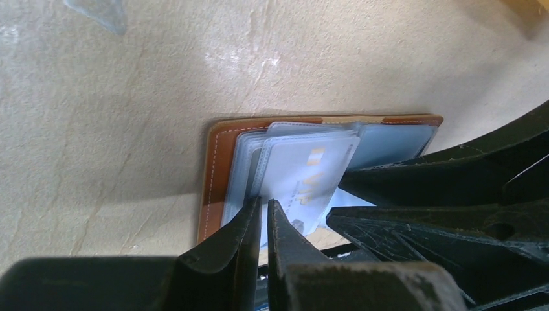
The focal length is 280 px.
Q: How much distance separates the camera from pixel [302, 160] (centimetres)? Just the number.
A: 14.4
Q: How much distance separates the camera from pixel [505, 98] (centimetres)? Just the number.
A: 22.2
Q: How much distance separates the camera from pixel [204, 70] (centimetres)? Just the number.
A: 10.2
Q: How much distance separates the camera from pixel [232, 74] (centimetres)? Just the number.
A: 10.8
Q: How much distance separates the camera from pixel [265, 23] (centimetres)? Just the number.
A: 10.0
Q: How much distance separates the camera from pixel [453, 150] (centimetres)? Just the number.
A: 15.7
